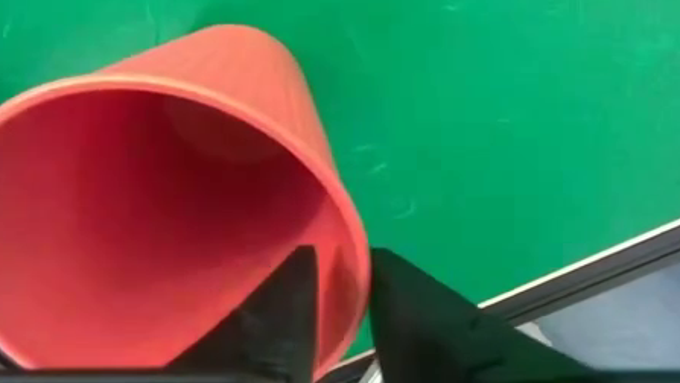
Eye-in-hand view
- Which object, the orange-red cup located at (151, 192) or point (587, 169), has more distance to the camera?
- point (587, 169)
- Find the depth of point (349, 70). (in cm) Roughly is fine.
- 19 cm
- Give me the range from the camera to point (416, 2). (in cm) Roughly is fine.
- 18 cm
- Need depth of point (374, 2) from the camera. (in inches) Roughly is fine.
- 7 in
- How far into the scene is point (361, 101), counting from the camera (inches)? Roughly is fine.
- 8 in
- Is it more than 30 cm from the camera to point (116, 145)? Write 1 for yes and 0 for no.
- 0
